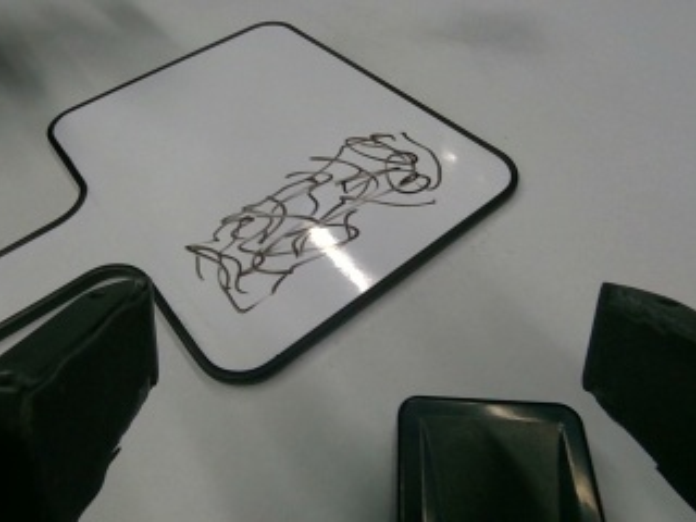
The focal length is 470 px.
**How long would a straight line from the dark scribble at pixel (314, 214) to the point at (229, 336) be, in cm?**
approximately 6.5 centimeters

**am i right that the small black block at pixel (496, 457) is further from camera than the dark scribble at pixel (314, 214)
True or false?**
false

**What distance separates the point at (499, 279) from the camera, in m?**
approximately 0.186 meters

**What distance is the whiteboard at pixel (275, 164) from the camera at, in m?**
approximately 0.225 meters

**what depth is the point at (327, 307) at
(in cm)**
approximately 17.6 centimeters

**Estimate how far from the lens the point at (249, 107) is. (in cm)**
approximately 25.3 centimeters

